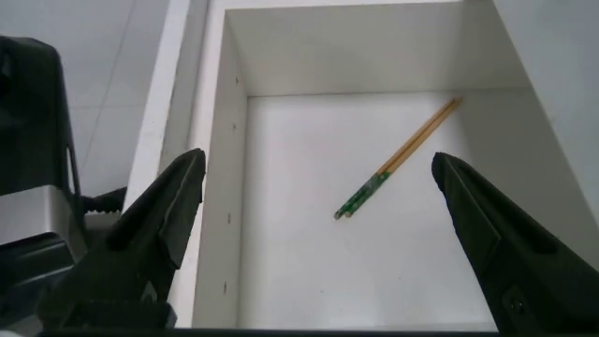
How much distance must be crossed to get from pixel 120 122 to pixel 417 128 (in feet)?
2.792

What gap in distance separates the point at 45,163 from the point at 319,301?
0.309 m

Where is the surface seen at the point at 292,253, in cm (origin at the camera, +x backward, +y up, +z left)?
(-33.1, -9.4, 0.5)

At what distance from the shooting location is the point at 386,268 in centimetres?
32.1

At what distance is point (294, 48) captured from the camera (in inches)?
13.91

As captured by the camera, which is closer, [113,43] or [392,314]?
[392,314]

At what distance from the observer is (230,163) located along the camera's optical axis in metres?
0.304

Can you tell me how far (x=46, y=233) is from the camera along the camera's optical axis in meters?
0.269

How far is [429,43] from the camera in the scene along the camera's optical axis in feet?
1.145

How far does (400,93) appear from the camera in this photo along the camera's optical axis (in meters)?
0.420

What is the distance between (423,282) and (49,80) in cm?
47.8

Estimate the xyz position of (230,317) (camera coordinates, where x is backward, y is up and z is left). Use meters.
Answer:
(-0.282, -0.140, 0.061)

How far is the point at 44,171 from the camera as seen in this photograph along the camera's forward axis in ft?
0.993

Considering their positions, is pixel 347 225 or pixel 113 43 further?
pixel 113 43

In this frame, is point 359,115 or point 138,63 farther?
point 138,63

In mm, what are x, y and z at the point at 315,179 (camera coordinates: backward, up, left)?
(-368, -15, -22)

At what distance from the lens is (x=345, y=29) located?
0.334 meters

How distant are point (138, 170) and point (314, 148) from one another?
0.768 feet

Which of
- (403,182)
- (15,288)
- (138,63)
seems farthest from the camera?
(138,63)

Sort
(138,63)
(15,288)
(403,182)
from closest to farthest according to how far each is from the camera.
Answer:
(15,288)
(403,182)
(138,63)

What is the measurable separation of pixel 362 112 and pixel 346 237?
0.168 meters

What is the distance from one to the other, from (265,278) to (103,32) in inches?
45.62

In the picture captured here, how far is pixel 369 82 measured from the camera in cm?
40.2
